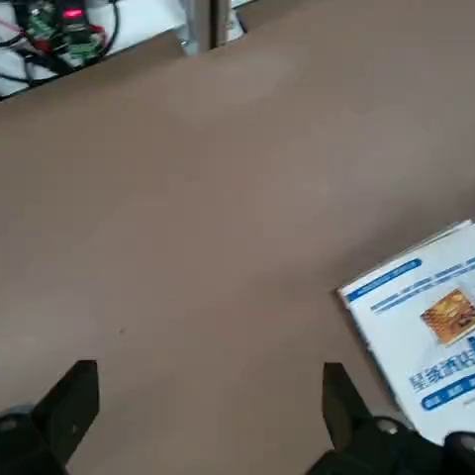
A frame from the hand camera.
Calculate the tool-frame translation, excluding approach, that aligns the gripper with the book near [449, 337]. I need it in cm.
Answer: right: 24.3 cm, down: 8.8 cm
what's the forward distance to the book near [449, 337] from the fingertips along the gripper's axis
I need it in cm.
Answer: 26.1 cm
